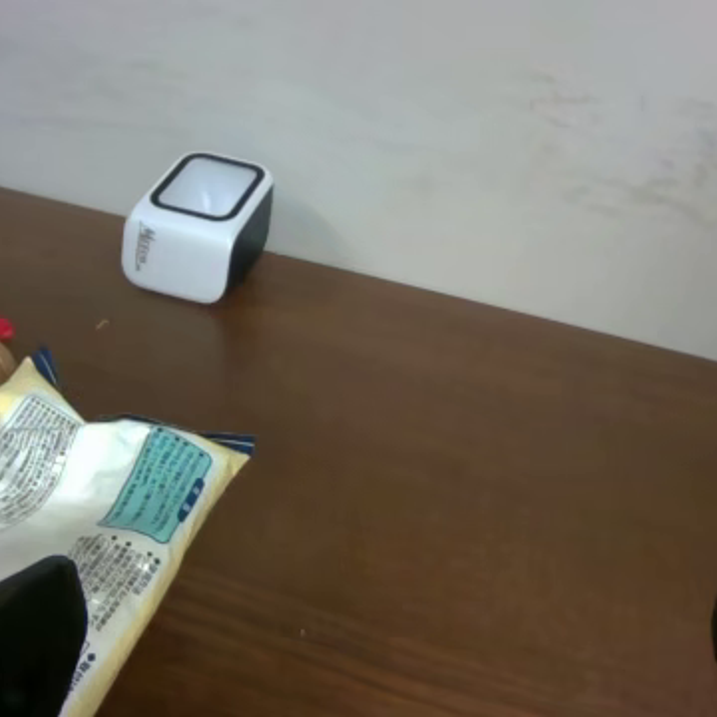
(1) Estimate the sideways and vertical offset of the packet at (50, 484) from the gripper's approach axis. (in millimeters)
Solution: Move 155 millimeters left and 100 millimeters down.
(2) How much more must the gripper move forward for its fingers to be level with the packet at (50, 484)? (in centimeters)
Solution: 16.4 centimeters in the pointing direction.
